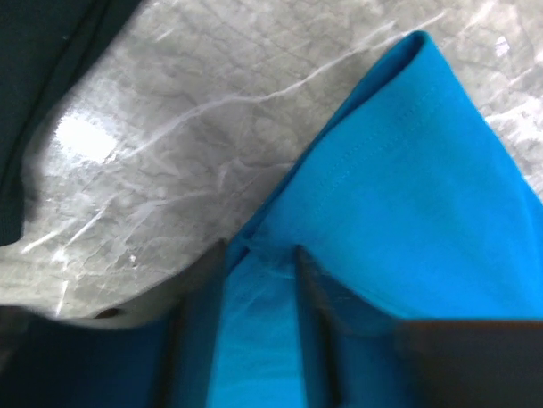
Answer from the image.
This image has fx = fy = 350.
**Question:** checking depth order, the spot at pixel (119,179) or the spot at pixel (248,294) nearer the camera?
(a) the spot at pixel (119,179)
(b) the spot at pixel (248,294)
**Answer:** (a)

**Question:** how much further is the spot at pixel (481,160) than the spot at pixel (246,152) from the cam
**Answer:** 2.4 cm.

**Question:** the depth at the spot at pixel (374,71)?
(a) 25.0 cm
(b) 13.6 cm
**Answer:** (b)

**Question:** How far does the camera sit from the spot at pixel (299,109)?
(a) 13.7 cm
(b) 19.8 cm
**Answer:** (a)

**Question:** What is the distance between the camera and the spot at pixel (415,28)?
(a) 9.5 cm
(b) 13.5 cm
**Answer:** (b)

**Question:** Estimate, in the real 3D scene, the distance from the spot at pixel (415,28) to the spot at pixel (119,179).
(a) 18.9 cm
(b) 8.6 cm
(c) 12.7 cm
**Answer:** (c)

